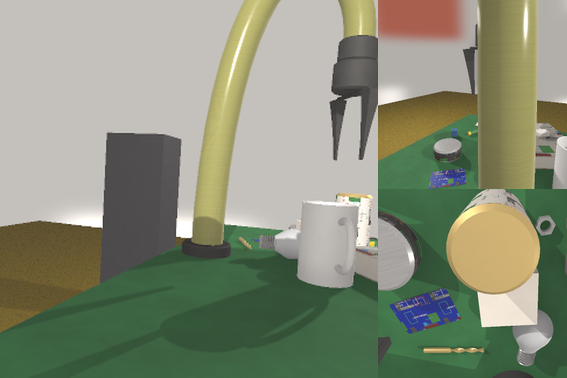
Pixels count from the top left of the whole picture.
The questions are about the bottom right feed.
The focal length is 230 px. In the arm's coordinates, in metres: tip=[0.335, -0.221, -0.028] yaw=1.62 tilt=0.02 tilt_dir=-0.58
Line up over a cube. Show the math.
Cube: pixel (511, 305)
Spot straight below the gripper: (487, 279)
Error right in the image: about 0.019 m
Error up in the image: about -0.059 m
Image right, in the arm's axes = (cos(yaw), sin(yaw)) = (cos(1.62), sin(1.62)) = (-0.049, 0.999)
Image up, in the arm's axes = (-sin(yaw), cos(yaw)) = (-0.999, -0.049)
Move = error right * image right + error up * image up = 0.019 * (-0.049, 0.999) + (-0.059) * (-0.999, -0.049) = (0.058, 0.022) m
Goal = tip + move = (0.335, -0.221) + (0.058, 0.022) = (0.393, -0.199) m
Length of the move = sqrt(0.058^2 + 0.022^2) = 0.062 m
Already lined up (within 0.02 m)? 0.062 >= 0.02, so no
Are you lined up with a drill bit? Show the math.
Drill bit: pixel (450, 350)
Spot straight below the gripper: (487, 279)
Error right in the image: about -0.073 m
Error up in the image: about -0.173 m
Image right, in the arm's axes = (cos(yaw), sin(yaw)) = (cos(1.62), sin(1.62)) = (-0.049, 0.999)
Image up, in the arm's axes = (-sin(yaw), cos(yaw)) = (-0.999, -0.049)
Move = error right * image right + error up * image up = -0.073 * (-0.049, 0.999) + (-0.173) * (-0.999, -0.049) = (0.176, -0.064) m
Goal = tip + move = (0.335, -0.221) + (0.176, -0.064) = (0.511, -0.285) m
Length of the move = sqrt(0.176^2 + (-0.064)^2) = 0.187 m
Lined up (within 0.02 m)? 0.187 >= 0.02, so no
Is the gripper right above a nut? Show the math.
Nut: pixel (548, 230)
Spot straight below the gripper: (487, 279)
Error right in the image: about 0.063 m
Error up in the image: about 0.007 m
Image right, in the arm's axes = (cos(yaw), sin(yaw)) = (cos(1.62), sin(1.62)) = (-0.049, 0.999)
Image up, in the arm's axes = (-sin(yaw), cos(yaw)) = (-0.999, -0.049)
Move = error right * image right + error up * image up = 0.063 * (-0.049, 0.999) + 0.007 * (-0.999, -0.049) = (-0.010, 0.063) m
Goal = tip + move = (0.335, -0.221) + (-0.010, 0.063) = (0.325, -0.158) m
Length of the move = sqrt((-0.010)^2 + 0.063^2) = 0.064 m
Lined up (within 0.02 m)? 0.064 >= 0.02, so no
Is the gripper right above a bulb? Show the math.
Bulb: pixel (532, 338)
Spot straight below the gripper: (487, 279)
Error right in the image: about 0.046 m
Error up in the image: about -0.113 m
Image right, in the arm's axes = (cos(yaw), sin(yaw)) = (cos(1.62), sin(1.62)) = (-0.049, 0.999)
Image up, in the arm's axes = (-sin(yaw), cos(yaw)) = (-0.999, -0.049)
Move = error right * image right + error up * image up = 0.046 * (-0.049, 0.999) + (-0.113) * (-0.999, -0.049) = (0.111, 0.051) m
Goal = tip + move = (0.335, -0.221) + (0.111, 0.051) = (0.446, -0.170) m
Length of the move = sqrt(0.111^2 + 0.051^2) = 0.122 m
Lined up (within 0.02 m)? 0.122 >= 0.02, so no
